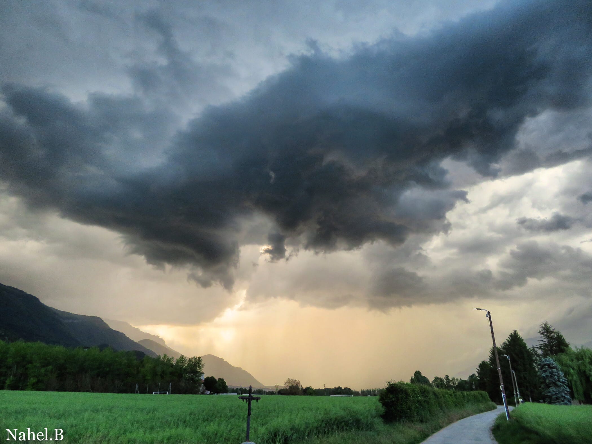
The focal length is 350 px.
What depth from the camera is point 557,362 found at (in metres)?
59.7

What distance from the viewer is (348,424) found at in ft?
81.4

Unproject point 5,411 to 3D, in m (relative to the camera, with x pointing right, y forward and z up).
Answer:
(-22.24, 26.47, -14.49)

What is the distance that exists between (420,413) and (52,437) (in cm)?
3059

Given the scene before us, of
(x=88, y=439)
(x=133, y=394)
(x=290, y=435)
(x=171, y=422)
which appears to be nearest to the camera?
(x=88, y=439)

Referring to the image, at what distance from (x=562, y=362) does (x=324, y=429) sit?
2194 inches

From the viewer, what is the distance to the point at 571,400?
60.5m

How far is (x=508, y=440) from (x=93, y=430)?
2541 cm

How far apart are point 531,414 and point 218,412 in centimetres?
2365

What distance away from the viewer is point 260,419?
24562 millimetres

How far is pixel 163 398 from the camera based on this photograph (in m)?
59.7

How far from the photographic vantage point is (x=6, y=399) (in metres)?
40.5

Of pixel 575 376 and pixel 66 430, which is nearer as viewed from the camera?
pixel 66 430

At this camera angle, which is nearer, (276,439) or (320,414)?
(276,439)

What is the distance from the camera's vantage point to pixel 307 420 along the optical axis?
22000 millimetres

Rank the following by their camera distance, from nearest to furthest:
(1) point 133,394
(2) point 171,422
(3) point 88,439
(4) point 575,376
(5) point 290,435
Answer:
(3) point 88,439
(5) point 290,435
(2) point 171,422
(4) point 575,376
(1) point 133,394

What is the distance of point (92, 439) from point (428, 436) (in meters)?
23.4

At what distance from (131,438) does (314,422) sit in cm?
1077

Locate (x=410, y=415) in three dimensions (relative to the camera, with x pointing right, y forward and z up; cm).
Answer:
(1043, 3153, -1765)

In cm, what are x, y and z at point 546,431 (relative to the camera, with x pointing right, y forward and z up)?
(1216, 1677, -1018)

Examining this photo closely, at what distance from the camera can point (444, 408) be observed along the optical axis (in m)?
43.9

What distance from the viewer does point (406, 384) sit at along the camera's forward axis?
32531mm
